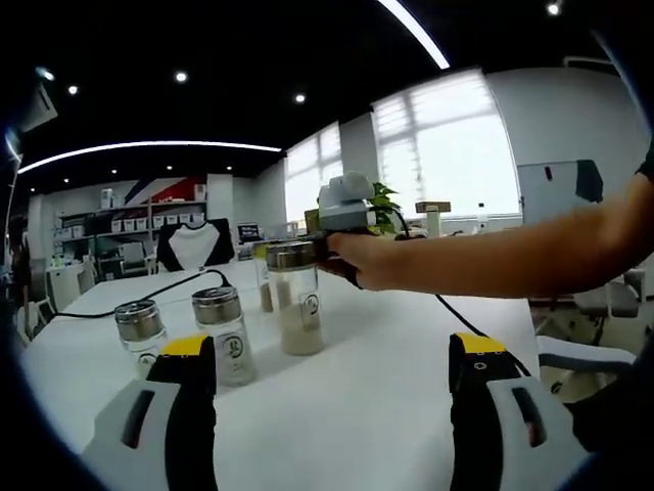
For a 0.03 meters opening, is the seasoning bottle at [291, 260] narrow enough?
no

Distance of the seasoning bottle at [291, 260] from the lens? A rough figure will do.
Around 0.21 meters.

